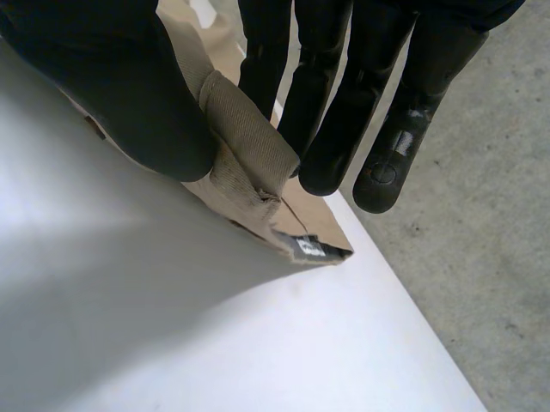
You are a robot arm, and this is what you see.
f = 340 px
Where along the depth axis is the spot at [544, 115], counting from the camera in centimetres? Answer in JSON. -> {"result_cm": 49.7}
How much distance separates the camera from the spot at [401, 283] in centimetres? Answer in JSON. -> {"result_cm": 60.1}
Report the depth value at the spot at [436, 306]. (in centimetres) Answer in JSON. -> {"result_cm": 58.0}
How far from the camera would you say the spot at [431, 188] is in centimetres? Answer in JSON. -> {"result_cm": 57.6}
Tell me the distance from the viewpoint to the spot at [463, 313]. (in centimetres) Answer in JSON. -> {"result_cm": 56.1}
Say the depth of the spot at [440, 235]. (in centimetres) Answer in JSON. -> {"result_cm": 57.3}
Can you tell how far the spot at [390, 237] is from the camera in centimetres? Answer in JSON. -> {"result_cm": 61.3}
